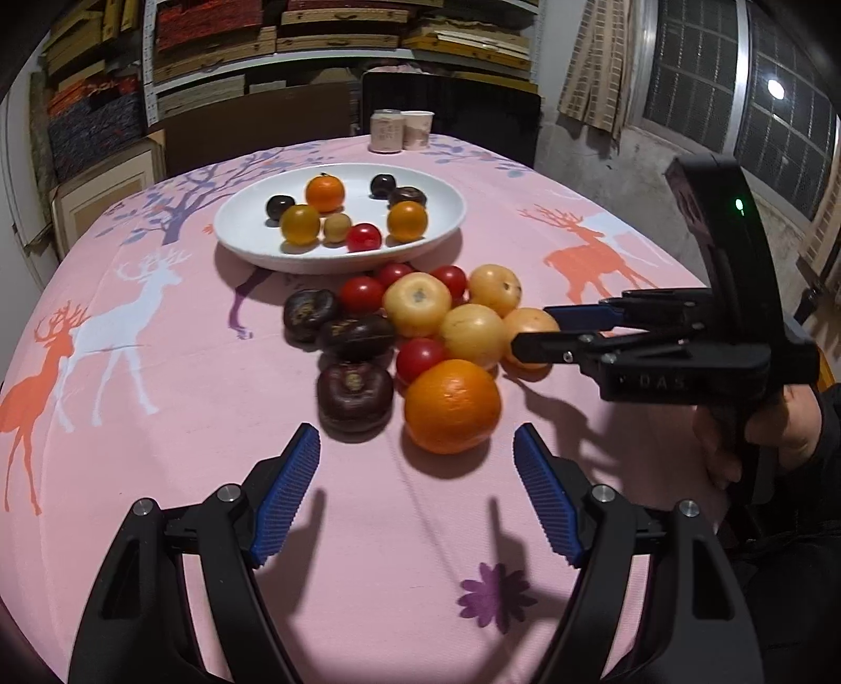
Prompt: is the orange at [451, 405] thinner than 6 cm across
Reply YES or NO.
Response: YES

Prompt: Is it the can at [386, 132] or the dark fruit at [355, 395] that's farther from the camera? Use a full sentence.
Response: Checking the can at [386, 132] against the dark fruit at [355, 395], the farther from the camera turns out to be the can.

Prompt: Tell me the distance from the camera to the paper cup at [418, 129]. Answer in cm. Use a full sentence.
Response: Along the camera's viewing axis, the paper cup at [418, 129] is 55.3 cm out.

